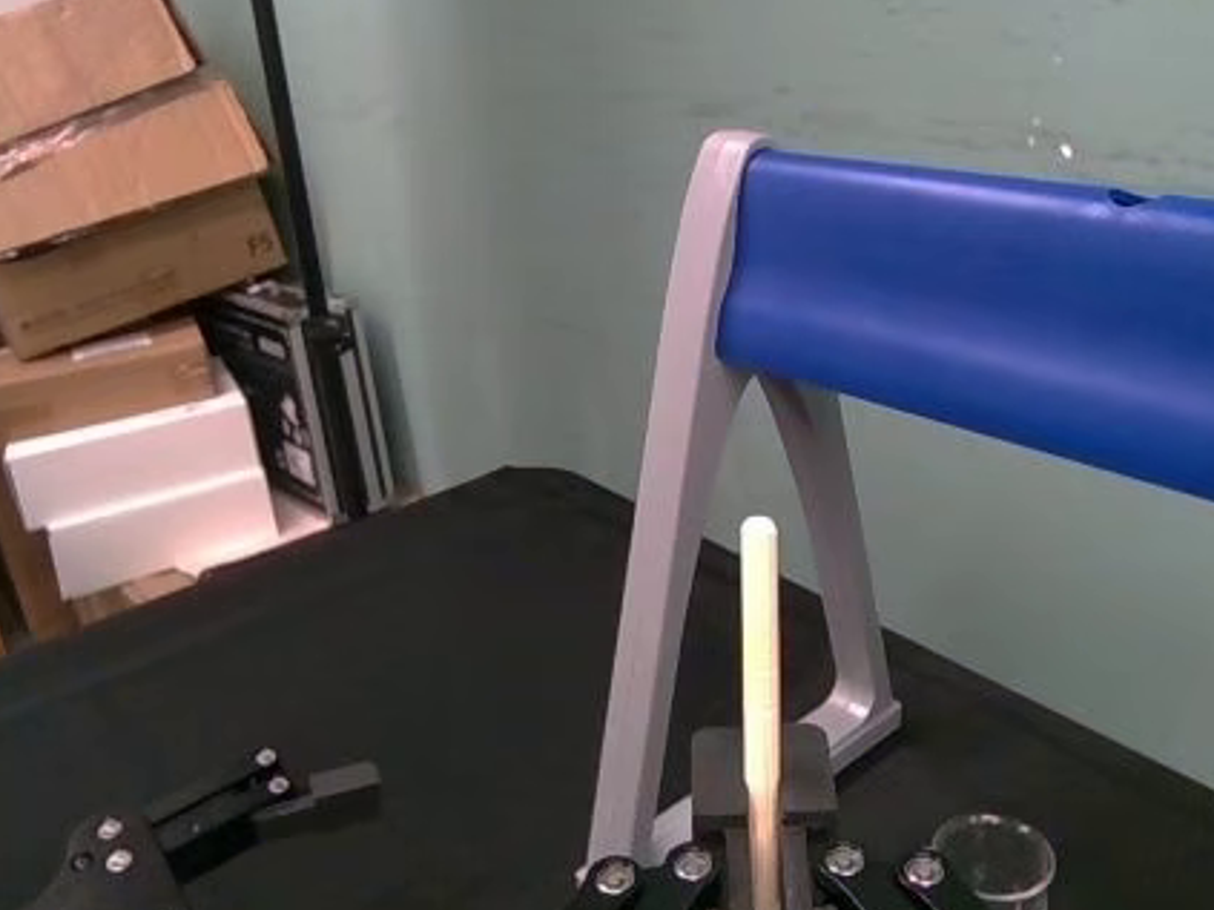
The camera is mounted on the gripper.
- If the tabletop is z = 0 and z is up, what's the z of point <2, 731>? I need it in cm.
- 0.0 centimeters.
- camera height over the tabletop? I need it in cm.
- 32.7 centimeters.
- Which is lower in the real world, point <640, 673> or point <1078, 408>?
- Point <640, 673>.
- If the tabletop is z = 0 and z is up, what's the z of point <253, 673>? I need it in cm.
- 0.0 centimeters.
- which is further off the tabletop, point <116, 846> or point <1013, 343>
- Point <1013, 343>.
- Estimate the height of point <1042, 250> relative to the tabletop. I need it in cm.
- 25.3 centimeters.
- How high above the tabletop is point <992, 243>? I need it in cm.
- 25.3 centimeters.
